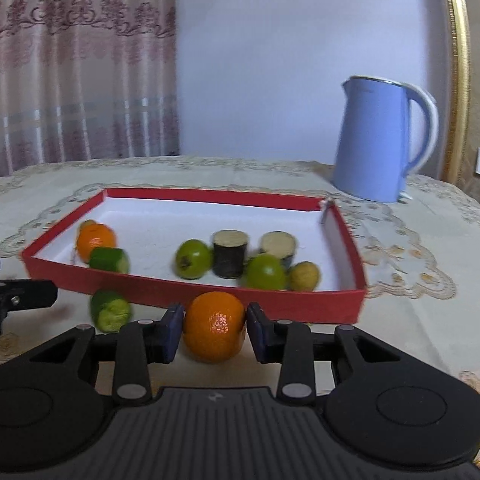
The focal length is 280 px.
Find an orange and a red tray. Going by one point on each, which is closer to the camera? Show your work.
Orange: pixel (214, 322), depth ≈ 13.3 cm
Red tray: pixel (151, 220), depth ≈ 36.4 cm
Depths: 13.3 < 36.4
Closer: orange
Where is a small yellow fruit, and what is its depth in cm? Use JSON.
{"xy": [304, 276], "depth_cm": 22.3}
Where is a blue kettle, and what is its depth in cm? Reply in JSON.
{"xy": [372, 166], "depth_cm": 43.7}
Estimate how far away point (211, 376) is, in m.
0.165
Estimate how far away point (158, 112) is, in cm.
130.4
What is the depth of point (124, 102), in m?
1.131
